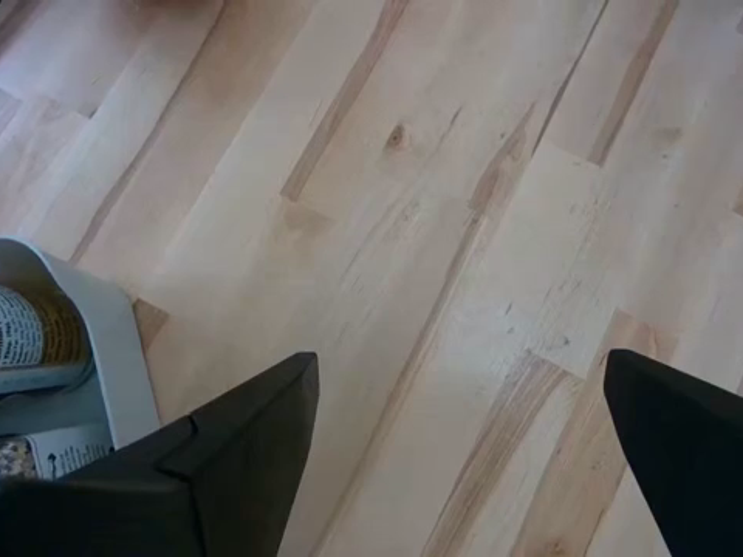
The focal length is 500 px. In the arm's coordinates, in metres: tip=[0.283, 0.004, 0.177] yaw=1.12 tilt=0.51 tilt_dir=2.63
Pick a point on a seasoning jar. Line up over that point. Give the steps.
Seasoning jar: at (2, 334)
Spot straight below the gripper: (425, 367)
Error right in the picture ≈ -0.189 m
Error up in the picture ≈ 0.014 m
Picture right, in the arm's axes = (cos(yaw), sin(yaw)) = (cos(1.12), sin(1.12)) = (0.436, 0.900)
Picture up, in the arm's axes = (-sin(yaw), cos(yaw)) = (-0.900, 0.436)
Move = error right × picture right + error up × picture up = -0.189 × (0.436, 0.900) + 0.014 × (-0.900, 0.436) = (-0.095, -0.164) m
Target = tip + move = (0.283, 0.004) + (-0.095, -0.164) = (0.188, -0.160) m
Length of the move = √((-0.095)² + (-0.164)²) = 0.190 m
Lined up to begin with (within 0.02 m)? 0.190 ≥ 0.02, so no
